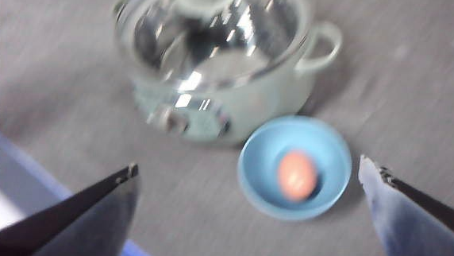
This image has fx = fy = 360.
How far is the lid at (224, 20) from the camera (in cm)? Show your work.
Actual span ≈ 22.8 cm
Opposite edges: (117, 32), (309, 11)
Span in the image = √((309 − 117)² + (32 − 11)²) = 193 px
Distance = focal length × actual span / span in the image = 360 × 22.8 / 193 = 42.5 cm
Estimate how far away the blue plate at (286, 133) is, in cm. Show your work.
Actual span ≈ 11.9 cm
Opposite edges: (270, 215), (317, 120)
Span in the image = √((317 − 270)² + (215 − 120)²) = 106 px
Distance = focal length × actual span / span in the image = 360 × 11.9 / 106 = 40.4 cm
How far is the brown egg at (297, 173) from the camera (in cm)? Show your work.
Actual span ≈ 5.7 cm
Opposite edges: (297, 150), (297, 200)
Span in the image = 200 − 150 = 50 px
Distance = focal length × actual span / span in the image = 360 × 5.7 / 50 = 41.0 cm
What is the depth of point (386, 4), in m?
0.599
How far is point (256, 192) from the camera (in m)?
0.386
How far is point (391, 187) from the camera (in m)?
0.113
